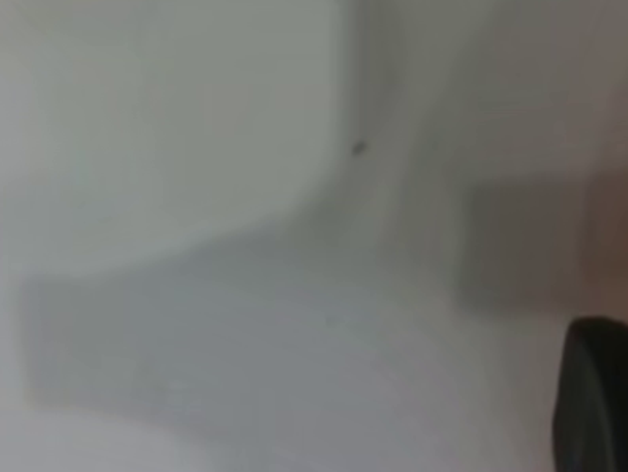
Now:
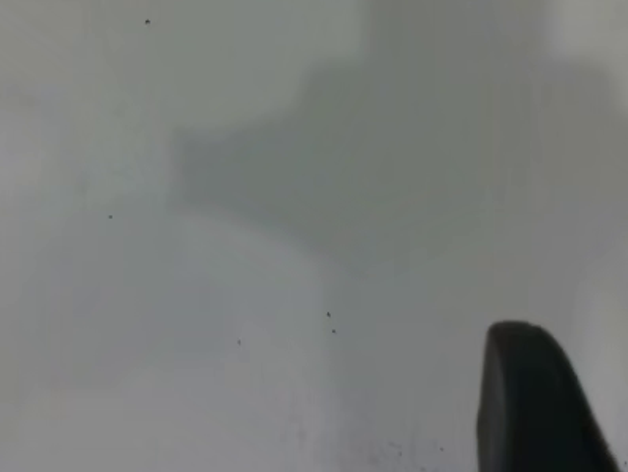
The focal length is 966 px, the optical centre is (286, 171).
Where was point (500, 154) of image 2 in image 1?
out of view
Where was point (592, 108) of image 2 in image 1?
out of view
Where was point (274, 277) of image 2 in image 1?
out of view
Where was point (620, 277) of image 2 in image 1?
out of view
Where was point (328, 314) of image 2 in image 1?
out of view
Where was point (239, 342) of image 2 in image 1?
out of view
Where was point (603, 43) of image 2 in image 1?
out of view
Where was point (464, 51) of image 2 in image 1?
out of view
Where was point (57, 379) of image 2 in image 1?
out of view
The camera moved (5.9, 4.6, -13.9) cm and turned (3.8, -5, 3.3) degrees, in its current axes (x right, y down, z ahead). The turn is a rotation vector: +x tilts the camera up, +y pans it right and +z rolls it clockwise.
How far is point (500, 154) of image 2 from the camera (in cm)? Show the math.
Same point in image 1: out of view, so can't triangulate
Estimated depth ≈ 27.0 cm
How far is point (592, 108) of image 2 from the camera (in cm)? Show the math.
Same point in image 1: out of view, so can't triangulate
Estimated depth ≈ 26.4 cm
